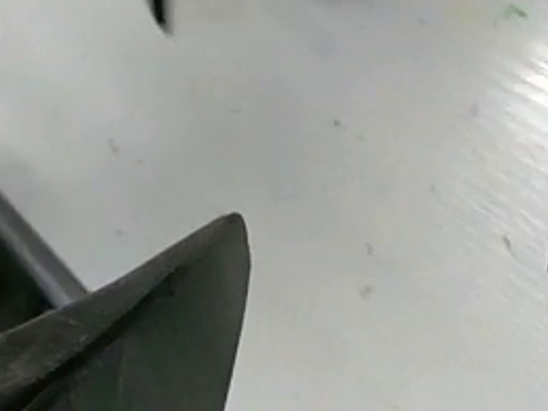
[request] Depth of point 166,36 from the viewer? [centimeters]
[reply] 34.7
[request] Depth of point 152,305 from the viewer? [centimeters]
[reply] 10.7
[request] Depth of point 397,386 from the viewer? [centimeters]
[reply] 27.4
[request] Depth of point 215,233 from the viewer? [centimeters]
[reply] 13.8
